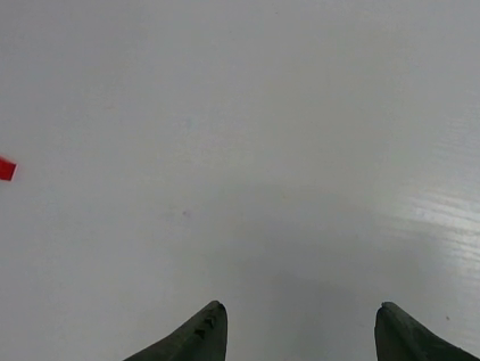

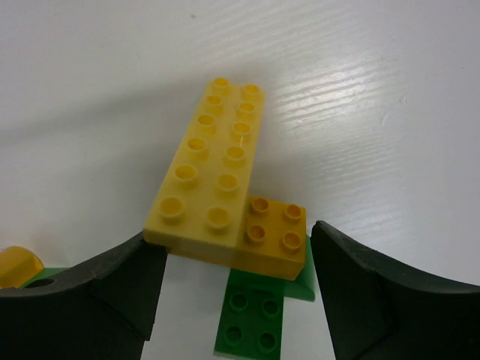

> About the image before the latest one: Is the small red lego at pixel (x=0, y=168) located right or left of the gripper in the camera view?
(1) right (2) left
(2) left
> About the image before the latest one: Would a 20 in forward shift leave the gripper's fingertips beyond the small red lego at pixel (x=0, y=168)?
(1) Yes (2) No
(1) Yes
